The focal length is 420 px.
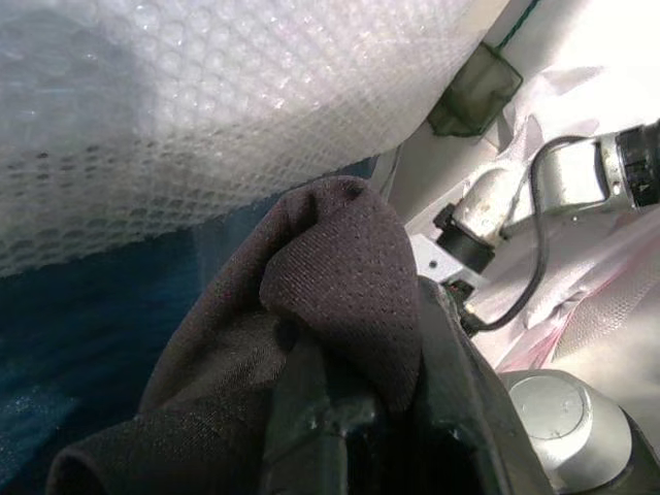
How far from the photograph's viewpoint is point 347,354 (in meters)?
0.06

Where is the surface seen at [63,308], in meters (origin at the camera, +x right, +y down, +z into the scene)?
(-0.131, 0.030, 0.201)

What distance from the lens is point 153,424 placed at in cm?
6.8

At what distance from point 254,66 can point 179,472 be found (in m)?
0.14

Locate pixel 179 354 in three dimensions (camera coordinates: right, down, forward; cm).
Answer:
(-4.3, 3.0, 11.7)

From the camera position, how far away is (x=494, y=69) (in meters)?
0.48

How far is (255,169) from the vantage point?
0.22 metres

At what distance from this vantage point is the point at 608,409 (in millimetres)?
302

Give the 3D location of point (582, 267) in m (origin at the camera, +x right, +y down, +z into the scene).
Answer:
(0.254, 0.021, 0.424)

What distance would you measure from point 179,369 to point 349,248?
7.6 centimetres

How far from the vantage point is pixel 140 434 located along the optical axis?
0.217 ft

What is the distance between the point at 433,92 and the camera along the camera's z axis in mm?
306

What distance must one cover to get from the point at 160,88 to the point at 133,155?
0.03m

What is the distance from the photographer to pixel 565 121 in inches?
16.26

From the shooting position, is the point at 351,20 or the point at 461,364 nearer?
the point at 461,364

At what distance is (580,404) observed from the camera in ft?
0.98

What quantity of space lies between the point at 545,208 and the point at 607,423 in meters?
0.16

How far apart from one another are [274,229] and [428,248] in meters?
0.24

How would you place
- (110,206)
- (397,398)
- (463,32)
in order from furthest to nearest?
(463,32) → (110,206) → (397,398)

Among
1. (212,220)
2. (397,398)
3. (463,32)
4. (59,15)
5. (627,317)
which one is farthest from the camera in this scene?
(627,317)

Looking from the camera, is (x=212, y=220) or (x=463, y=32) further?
(x=463, y=32)

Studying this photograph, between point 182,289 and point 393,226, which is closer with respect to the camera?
point 393,226

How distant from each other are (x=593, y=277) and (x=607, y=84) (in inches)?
7.53
